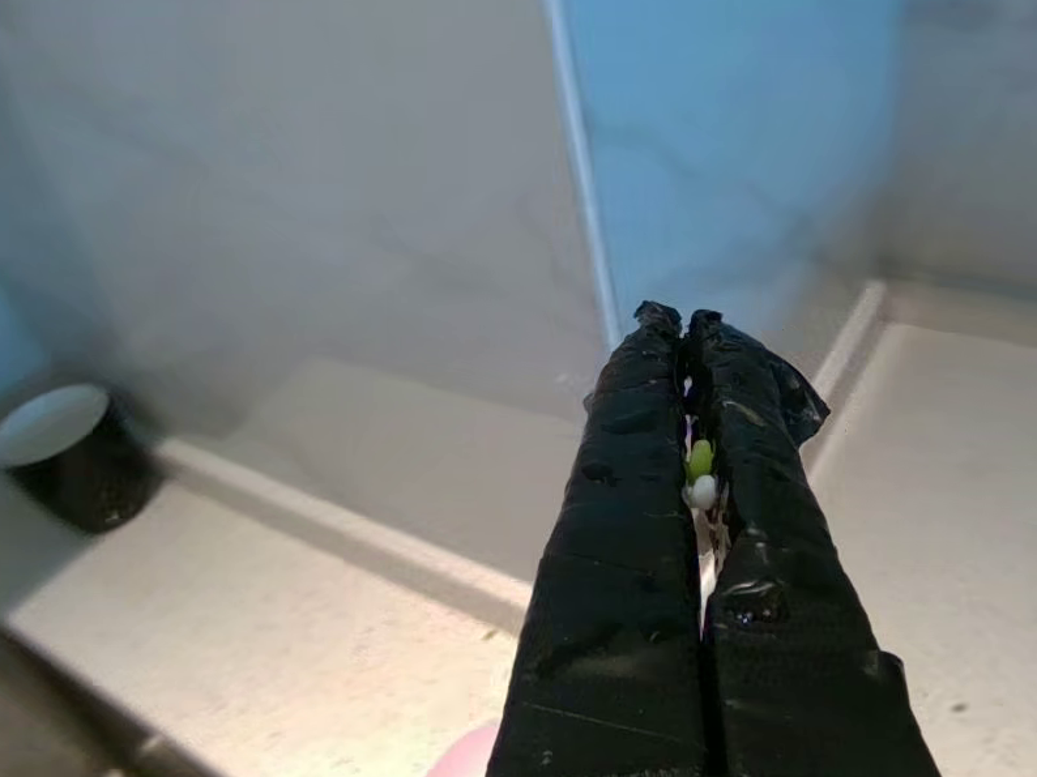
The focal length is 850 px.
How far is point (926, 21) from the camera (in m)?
0.59
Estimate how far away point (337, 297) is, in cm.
43.3
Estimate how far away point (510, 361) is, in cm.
39.2
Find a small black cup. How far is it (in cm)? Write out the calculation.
Pixel: (63, 447)
Endpoints: (26, 402), (137, 513)
Span in the image = √((137 - 26)² + (513 - 402)²) = 157 px
Actual span ≈ 11.9 cm
Distance from the camera = focal length · actual span / span in the image = 850 · 11.9 / 157 = 64.4 cm
